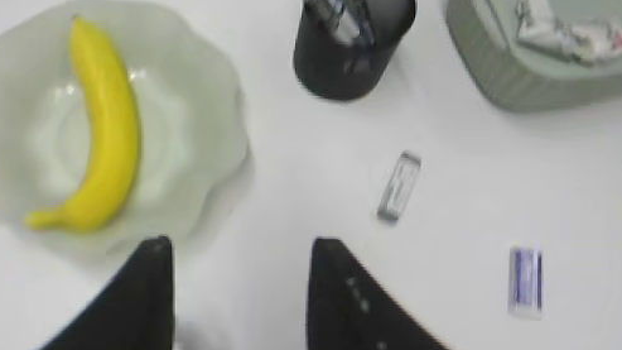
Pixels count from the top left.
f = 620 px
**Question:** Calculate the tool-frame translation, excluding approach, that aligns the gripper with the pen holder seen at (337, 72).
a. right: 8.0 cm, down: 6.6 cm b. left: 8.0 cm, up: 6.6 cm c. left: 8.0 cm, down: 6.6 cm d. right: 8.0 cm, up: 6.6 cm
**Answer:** a.

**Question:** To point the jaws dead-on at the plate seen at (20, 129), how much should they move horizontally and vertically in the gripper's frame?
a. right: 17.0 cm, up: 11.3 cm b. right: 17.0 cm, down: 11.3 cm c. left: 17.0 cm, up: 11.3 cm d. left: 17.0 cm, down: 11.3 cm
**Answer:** d.

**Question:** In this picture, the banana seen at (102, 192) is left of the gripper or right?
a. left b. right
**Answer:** a.

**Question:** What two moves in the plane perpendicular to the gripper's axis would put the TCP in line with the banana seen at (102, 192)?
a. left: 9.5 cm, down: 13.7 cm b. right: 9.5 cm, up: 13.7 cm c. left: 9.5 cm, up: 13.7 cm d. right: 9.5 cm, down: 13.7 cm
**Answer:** a.

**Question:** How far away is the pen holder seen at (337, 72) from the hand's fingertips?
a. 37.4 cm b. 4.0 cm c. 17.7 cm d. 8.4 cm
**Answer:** a.

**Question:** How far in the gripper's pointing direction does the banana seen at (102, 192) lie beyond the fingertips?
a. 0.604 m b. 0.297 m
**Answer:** b.

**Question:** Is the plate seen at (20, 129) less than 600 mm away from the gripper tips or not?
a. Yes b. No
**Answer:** a.

